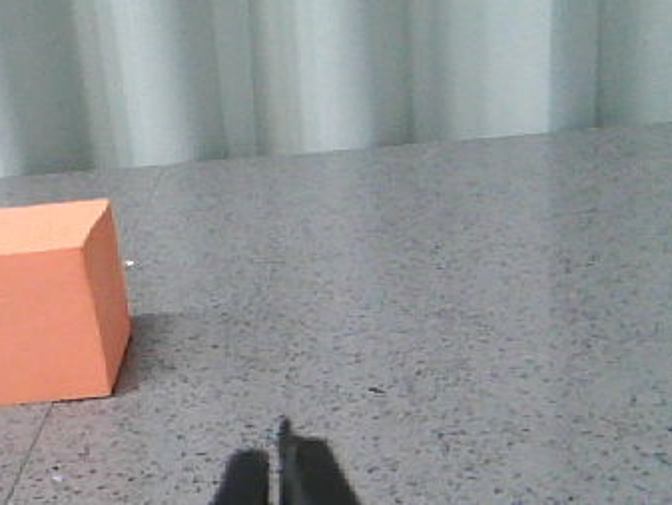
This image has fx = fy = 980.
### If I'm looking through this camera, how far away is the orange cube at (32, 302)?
36.0 cm

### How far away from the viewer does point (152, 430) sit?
34.8 cm

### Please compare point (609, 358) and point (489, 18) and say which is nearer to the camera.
point (609, 358)

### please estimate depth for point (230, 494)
9.9 cm

